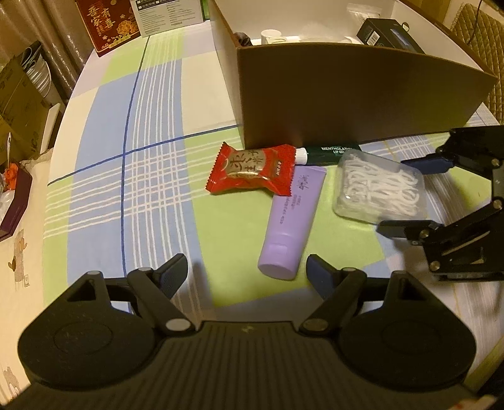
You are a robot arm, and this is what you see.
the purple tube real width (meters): 0.03
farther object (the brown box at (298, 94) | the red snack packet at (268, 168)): red snack packet
